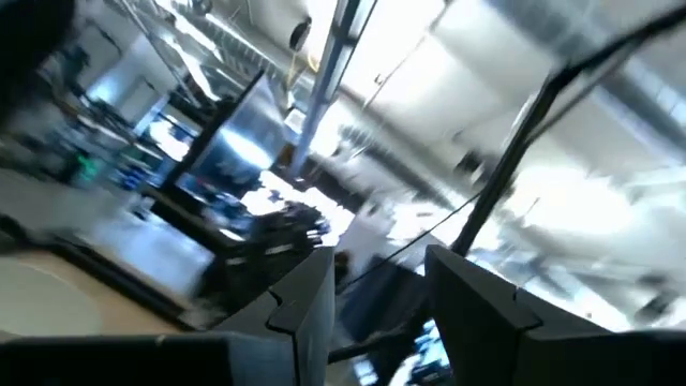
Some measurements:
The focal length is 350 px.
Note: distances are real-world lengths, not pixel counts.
distance from the point at x=385, y=217 to the point at x=506, y=358 is roughly 16.4 ft
In the real scene, the point at x=485, y=36 and the point at x=520, y=270 are separated by 10.0 ft, point to point.
Depth comparison of the point at x=505, y=50 and the point at x=397, y=216: the farther is the point at x=397, y=216.
The distance separating the point at x=581, y=243 and the point at x=505, y=50 is roughly 8.5 ft.
Measured from the camera, the point at x=581, y=243 is 12.7 ft away.
